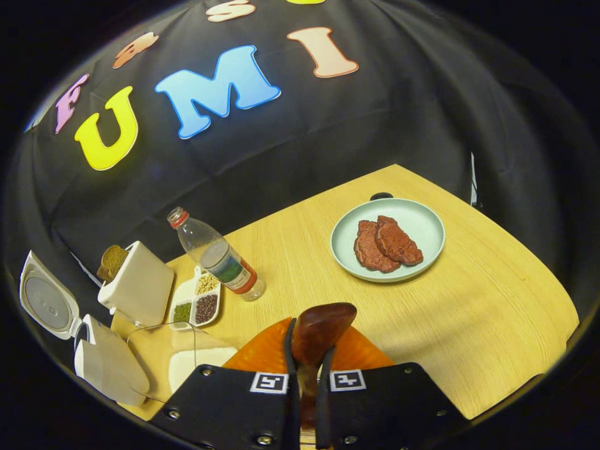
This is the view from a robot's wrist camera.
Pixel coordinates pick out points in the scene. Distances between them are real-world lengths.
Compute the norm of the vector from the spot at (404, 126) to the spot at (316, 105). Use a full sentence.
The actual distance between the spot at (404, 126) and the spot at (316, 105) is close to 31.2 cm.
Compute the norm of the vector from the spot at (303, 175) to the spot at (243, 312). Use a full sentence.
The actual distance between the spot at (303, 175) and the spot at (243, 312) is close to 48.0 cm.
Compute the norm of the vector from the spot at (287, 169) to the spot at (313, 191). Use a full sentence.
The actual distance between the spot at (287, 169) and the spot at (313, 191) is close to 12.1 cm.
By how much does the camera's distance to the spot at (313, 191) exceed its distance to the spot at (346, 376)? Use a full sentence.
The spot at (313, 191) is more remote from the camera than the spot at (346, 376) by 60.7 cm.
The spot at (243, 312) and the spot at (404, 126): which of them is farther from the lens? Use a full sentence.
Ranking the spot at (243, 312) and the spot at (404, 126) by depth, the farther comes out as the spot at (404, 126).
how far away is the spot at (287, 169) from the camera in this shot
Use a full sentence.
From where the picture was taken, the spot at (287, 169) is about 61.9 cm away.
How far into the scene is the spot at (316, 105), counting from the camera? Use a full sentence.
The distance from the camera to the spot at (316, 105) is 53.0 cm.
